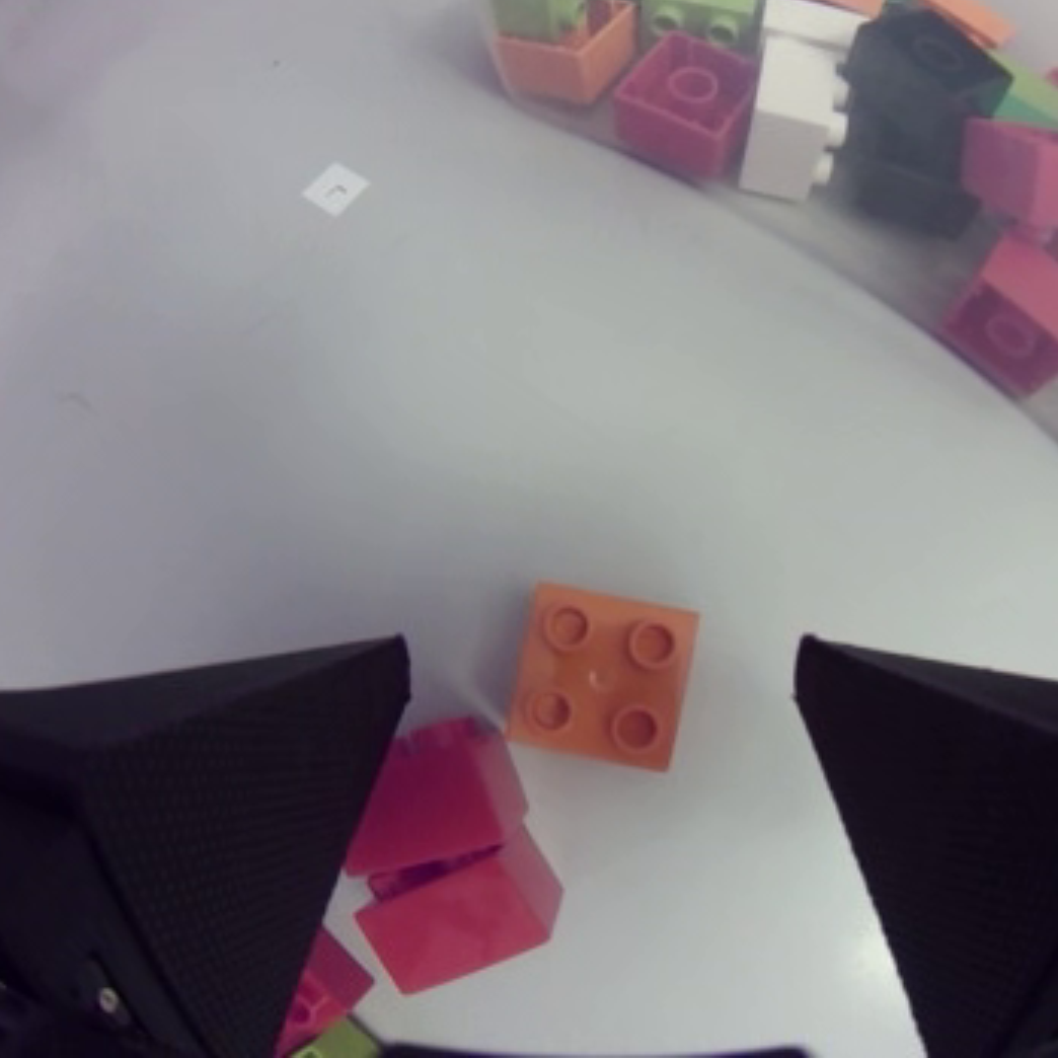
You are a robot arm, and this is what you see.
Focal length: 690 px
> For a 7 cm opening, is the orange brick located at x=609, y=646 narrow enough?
Yes.
